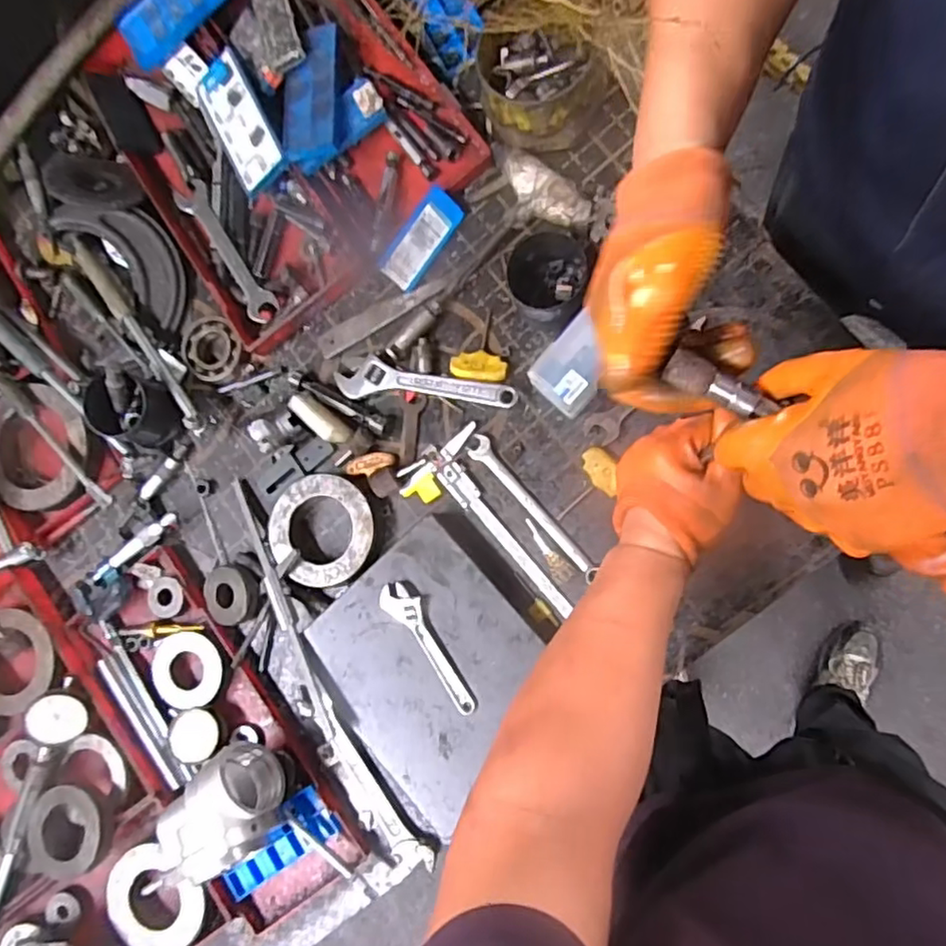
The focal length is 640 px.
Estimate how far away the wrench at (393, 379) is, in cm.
65.4
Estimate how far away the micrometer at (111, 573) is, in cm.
69.3
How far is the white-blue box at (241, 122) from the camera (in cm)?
68.1
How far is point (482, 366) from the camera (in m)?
0.637
